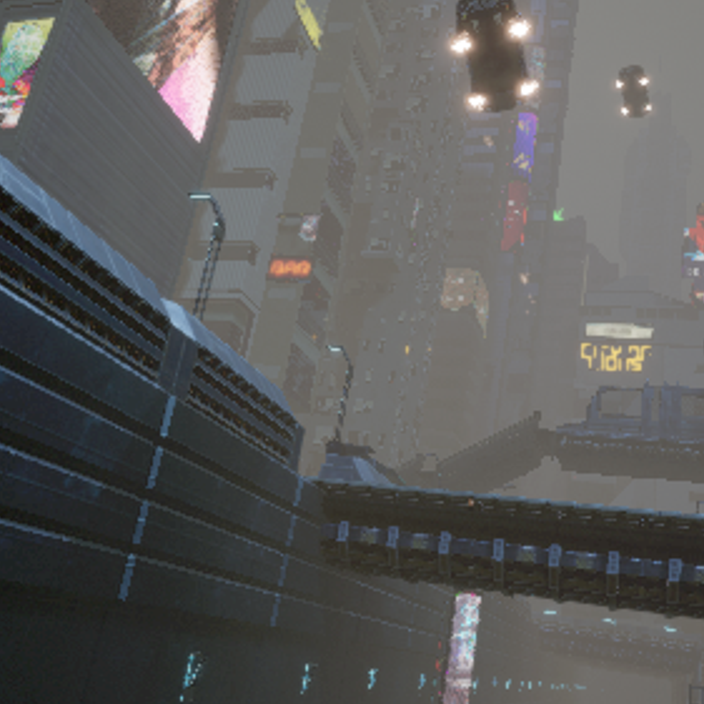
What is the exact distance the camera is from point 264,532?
58.2 ft

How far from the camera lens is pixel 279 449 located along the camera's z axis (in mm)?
19542

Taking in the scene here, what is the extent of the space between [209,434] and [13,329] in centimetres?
525

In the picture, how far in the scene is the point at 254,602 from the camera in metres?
17.4

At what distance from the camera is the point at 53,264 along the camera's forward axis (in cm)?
1234

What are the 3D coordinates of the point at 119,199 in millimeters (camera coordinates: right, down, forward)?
(-8477, -5531, 30477)

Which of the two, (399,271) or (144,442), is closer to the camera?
(144,442)

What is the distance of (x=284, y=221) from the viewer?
2415 inches

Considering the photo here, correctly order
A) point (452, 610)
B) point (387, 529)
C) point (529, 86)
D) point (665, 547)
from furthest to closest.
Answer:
1. point (452, 610)
2. point (529, 86)
3. point (387, 529)
4. point (665, 547)

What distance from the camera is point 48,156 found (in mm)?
27134

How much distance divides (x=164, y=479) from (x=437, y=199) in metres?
69.5

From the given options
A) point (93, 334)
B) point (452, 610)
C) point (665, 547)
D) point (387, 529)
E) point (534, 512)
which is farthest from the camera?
point (452, 610)

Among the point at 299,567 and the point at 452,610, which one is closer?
the point at 299,567

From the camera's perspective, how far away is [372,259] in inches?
2950

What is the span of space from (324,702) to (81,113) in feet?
68.3

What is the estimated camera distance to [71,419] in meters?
11.9

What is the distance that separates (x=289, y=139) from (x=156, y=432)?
5166cm

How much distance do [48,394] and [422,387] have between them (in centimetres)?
6771

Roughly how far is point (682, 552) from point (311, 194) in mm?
48046

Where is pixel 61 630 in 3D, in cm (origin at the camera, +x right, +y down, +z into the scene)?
(-434, 421, 1214)

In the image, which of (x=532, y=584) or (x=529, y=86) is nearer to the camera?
(x=532, y=584)

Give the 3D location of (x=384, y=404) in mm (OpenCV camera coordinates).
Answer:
(3101, 4901, 72036)

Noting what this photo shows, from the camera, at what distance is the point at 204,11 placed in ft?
129
